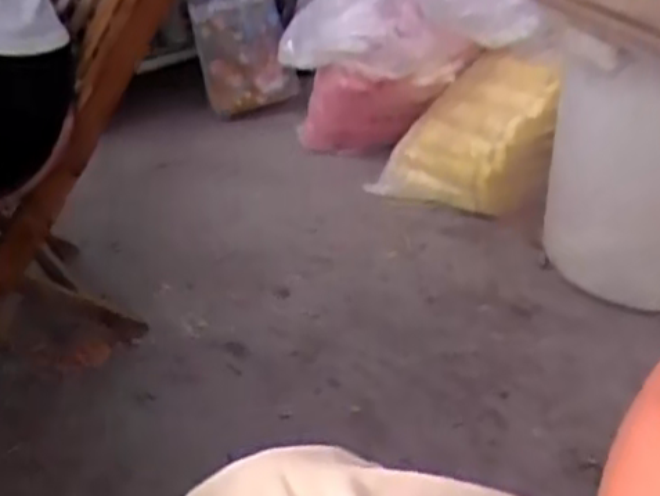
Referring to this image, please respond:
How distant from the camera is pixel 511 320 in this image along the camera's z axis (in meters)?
1.389

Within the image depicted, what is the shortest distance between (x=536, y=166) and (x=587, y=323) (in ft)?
0.894

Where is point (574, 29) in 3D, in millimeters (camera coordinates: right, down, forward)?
(317, -282, 1214)

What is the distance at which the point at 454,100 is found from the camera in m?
1.562

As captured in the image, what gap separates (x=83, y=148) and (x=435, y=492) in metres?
0.699

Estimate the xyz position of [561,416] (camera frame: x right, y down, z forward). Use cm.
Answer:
(31.2, 22.7, 126.6)

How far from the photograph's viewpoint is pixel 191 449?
3.991 feet

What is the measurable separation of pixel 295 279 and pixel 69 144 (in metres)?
0.473

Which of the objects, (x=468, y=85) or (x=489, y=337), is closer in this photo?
(x=489, y=337)

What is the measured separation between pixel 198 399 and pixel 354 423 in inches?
8.51

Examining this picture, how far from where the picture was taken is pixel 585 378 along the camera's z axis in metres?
1.303

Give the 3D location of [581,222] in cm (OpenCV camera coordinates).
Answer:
(36.9, -3.7, 137.2)

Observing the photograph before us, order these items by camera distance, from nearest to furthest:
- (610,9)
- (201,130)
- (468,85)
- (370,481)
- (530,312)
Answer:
(370,481), (610,9), (530,312), (468,85), (201,130)

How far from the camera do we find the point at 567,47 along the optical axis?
4.160 feet

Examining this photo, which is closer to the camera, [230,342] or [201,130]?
[230,342]

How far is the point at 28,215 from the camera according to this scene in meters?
1.077

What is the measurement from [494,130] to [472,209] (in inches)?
5.29

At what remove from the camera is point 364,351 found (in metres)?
1.337

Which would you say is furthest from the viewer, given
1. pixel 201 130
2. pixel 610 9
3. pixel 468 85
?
pixel 201 130

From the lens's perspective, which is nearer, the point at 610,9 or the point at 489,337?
the point at 610,9

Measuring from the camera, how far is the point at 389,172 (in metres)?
1.597

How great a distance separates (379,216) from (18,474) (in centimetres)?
67.8

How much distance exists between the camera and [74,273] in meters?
1.489
